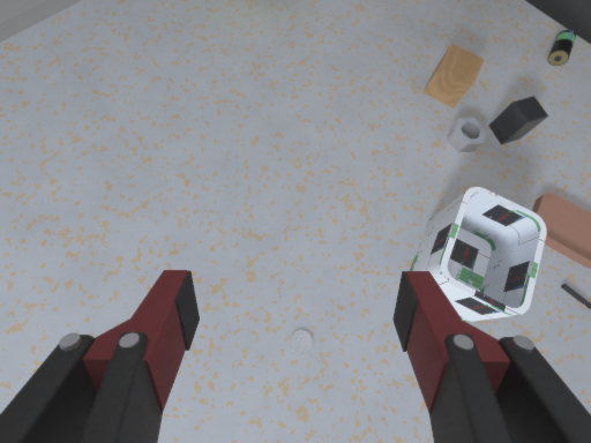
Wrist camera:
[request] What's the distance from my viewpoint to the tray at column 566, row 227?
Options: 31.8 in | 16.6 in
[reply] 16.6 in
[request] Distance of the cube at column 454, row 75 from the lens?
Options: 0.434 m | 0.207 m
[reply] 0.434 m
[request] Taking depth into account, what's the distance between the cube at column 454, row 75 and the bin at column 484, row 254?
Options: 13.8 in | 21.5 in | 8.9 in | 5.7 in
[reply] 8.9 in
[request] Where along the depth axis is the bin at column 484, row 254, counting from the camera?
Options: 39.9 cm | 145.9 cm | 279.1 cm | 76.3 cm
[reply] 39.9 cm
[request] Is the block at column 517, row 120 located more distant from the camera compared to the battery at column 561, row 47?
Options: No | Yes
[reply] No
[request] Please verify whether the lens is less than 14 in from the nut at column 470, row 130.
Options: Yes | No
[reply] No
